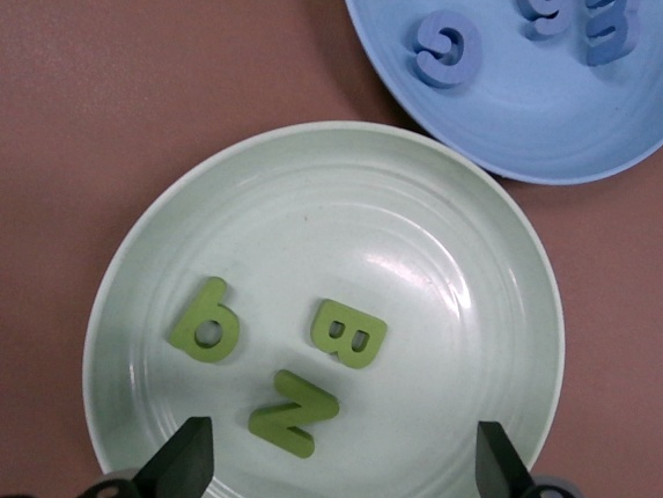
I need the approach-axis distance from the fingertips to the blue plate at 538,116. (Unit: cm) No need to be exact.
7
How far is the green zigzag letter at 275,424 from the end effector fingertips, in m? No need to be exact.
0.04
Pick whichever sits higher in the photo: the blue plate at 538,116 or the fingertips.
the blue plate at 538,116
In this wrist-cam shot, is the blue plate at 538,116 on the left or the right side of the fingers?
right
